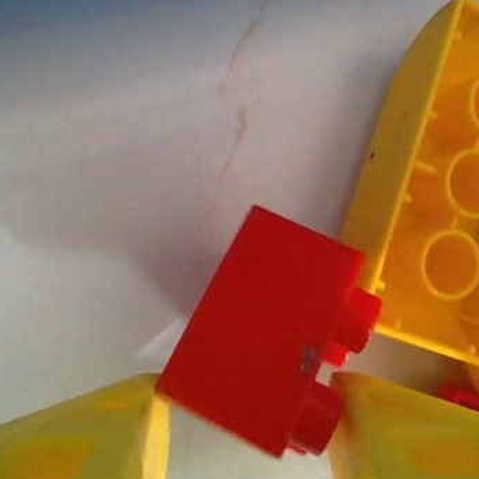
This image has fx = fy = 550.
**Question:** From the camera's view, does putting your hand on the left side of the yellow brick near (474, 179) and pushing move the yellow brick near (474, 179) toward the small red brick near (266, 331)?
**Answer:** No

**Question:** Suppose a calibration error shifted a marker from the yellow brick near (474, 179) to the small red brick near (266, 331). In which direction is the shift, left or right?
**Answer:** Left

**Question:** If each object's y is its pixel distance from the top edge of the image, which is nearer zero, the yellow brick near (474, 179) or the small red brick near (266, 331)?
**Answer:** The yellow brick

